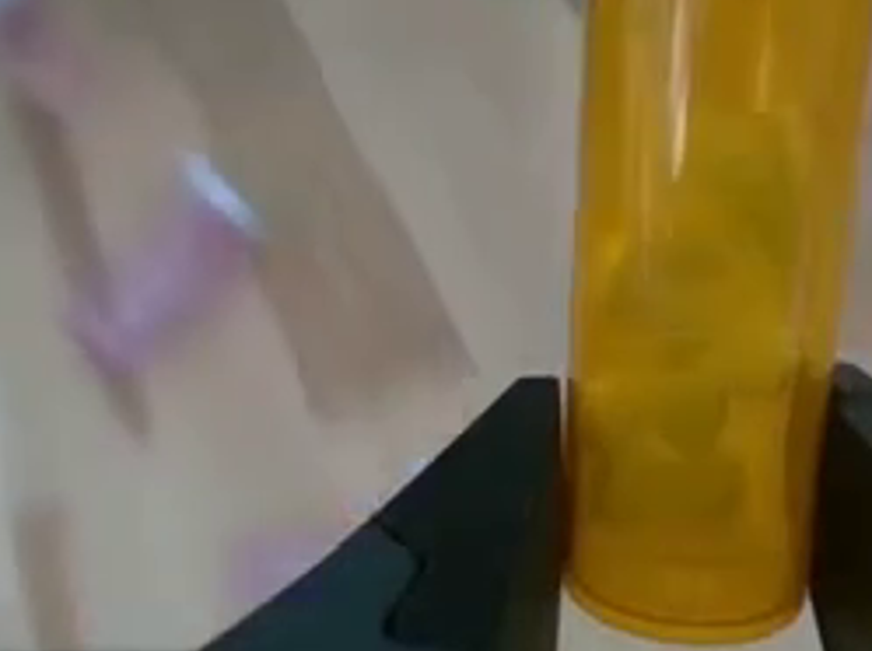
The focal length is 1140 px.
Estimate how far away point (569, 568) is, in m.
0.099
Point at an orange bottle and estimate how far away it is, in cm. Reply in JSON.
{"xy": [723, 260], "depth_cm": 8.9}
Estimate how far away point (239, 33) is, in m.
0.425
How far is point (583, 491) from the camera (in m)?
0.097
